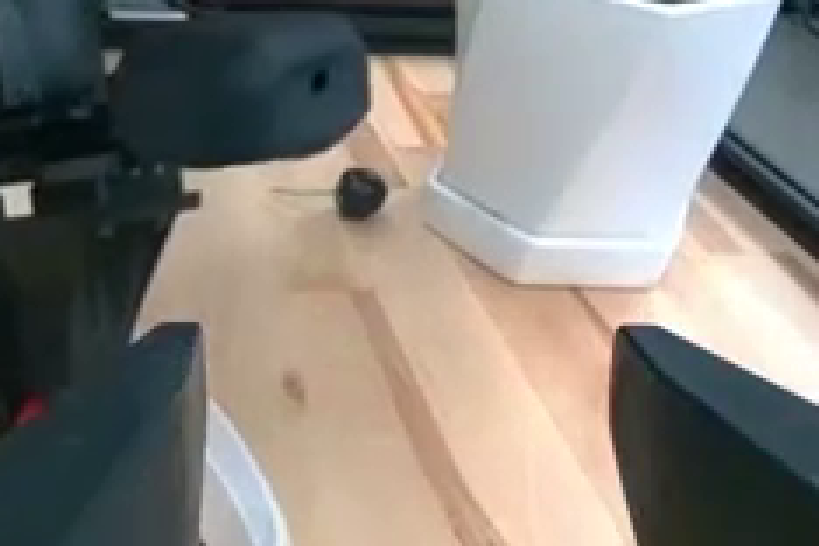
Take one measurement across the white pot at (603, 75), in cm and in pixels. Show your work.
Real size ≈ 11.2 cm
Edges: (456, 92), (728, 120)
Size in pixels = √((728 - 456)² + (120 - 92)²) = 273 px
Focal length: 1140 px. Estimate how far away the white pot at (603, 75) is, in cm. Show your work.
Depth = focal length × real size / size in pixels = 1140 × 11.2 / 273 = 46.8 cm
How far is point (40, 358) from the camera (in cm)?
28.4
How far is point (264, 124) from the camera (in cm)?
24.5
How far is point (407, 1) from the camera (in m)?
0.777
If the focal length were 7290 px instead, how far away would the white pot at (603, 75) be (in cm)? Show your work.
Depth = focal length × real size / size in pixels = 7290 × 11.2 / 273 = 299.1 cm
